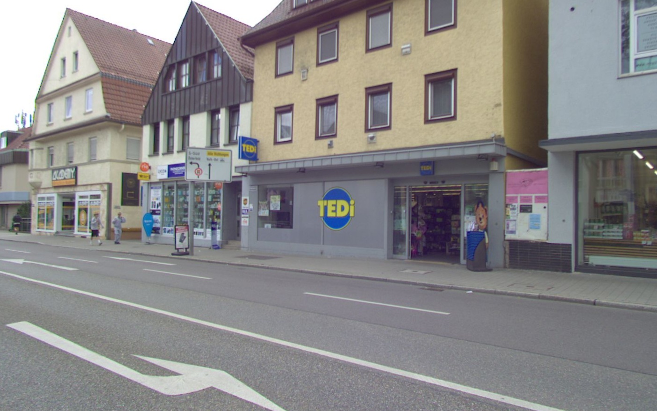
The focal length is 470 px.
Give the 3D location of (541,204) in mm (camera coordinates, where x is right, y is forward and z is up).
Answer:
(5547, 12447, 43)

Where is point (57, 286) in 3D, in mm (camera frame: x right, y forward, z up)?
(-5429, 9120, -1579)

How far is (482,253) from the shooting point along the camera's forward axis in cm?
1248

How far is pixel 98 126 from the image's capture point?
27539 millimetres

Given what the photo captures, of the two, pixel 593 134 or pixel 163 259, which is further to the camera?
pixel 163 259

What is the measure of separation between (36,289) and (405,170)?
10.4m

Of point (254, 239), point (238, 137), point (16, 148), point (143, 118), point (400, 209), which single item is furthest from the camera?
point (16, 148)

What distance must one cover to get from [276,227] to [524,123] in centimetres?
979

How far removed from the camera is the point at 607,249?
12305 millimetres

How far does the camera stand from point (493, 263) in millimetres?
13113

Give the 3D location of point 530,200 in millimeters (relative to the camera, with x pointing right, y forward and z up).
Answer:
(5328, 12604, 126)

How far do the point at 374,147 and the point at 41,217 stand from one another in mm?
30416

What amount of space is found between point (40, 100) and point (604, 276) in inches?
1459

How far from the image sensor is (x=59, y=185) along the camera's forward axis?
3169 cm

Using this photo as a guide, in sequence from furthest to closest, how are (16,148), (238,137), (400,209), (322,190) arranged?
(16,148) > (238,137) > (322,190) > (400,209)

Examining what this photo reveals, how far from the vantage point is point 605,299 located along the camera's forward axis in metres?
8.65

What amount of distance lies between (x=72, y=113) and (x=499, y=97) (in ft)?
94.1

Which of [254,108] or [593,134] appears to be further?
[254,108]

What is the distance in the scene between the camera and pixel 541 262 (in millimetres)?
12343

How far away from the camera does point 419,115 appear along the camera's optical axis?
48.3 ft

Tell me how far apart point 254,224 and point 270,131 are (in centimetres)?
381

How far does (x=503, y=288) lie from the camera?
9.76 meters

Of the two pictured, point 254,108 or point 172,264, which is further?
point 254,108
